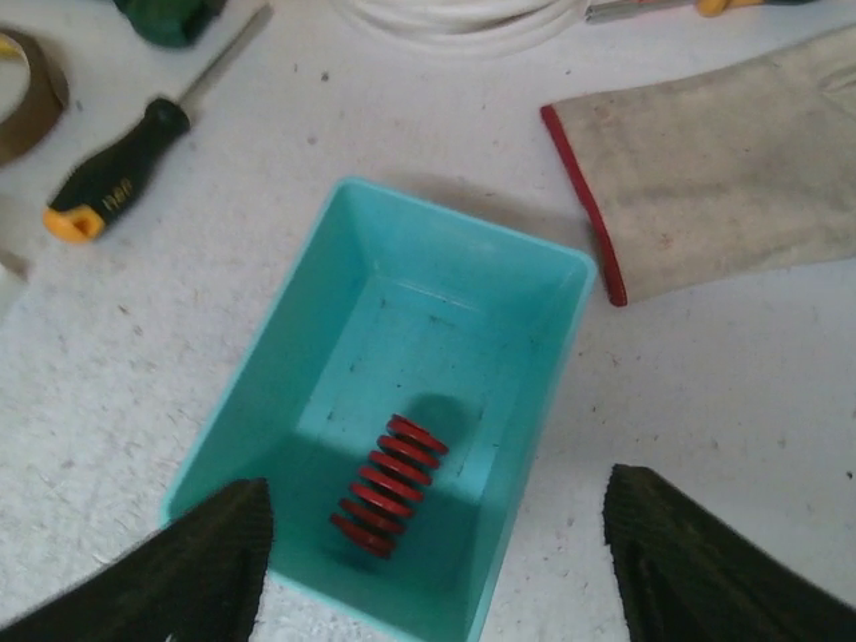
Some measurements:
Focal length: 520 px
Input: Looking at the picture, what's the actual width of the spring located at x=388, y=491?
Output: 2.7 centimeters.
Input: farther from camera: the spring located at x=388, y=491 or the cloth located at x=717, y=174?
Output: The cloth.
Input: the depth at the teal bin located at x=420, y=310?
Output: 26.2 centimeters.
